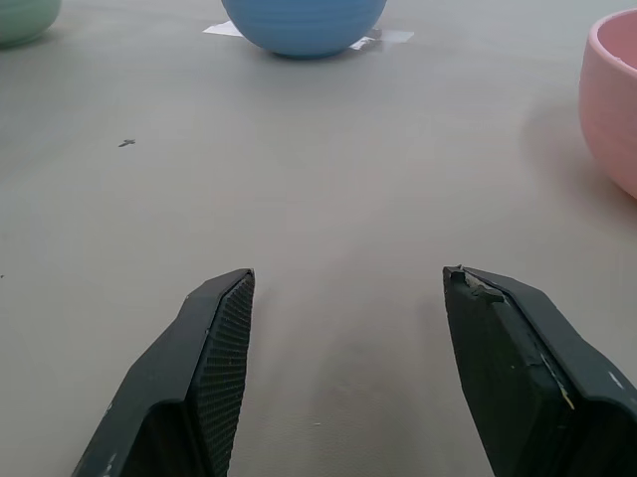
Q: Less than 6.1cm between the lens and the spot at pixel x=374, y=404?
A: No.
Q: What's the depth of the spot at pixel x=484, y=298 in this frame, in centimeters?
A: 7.7cm.
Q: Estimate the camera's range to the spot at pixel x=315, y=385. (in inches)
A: 4.3in.
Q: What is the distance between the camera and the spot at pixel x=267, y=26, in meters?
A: 0.246m.
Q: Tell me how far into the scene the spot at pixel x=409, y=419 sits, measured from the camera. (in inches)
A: 3.9in.
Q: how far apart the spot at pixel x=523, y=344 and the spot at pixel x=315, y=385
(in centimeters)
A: 6.0cm.
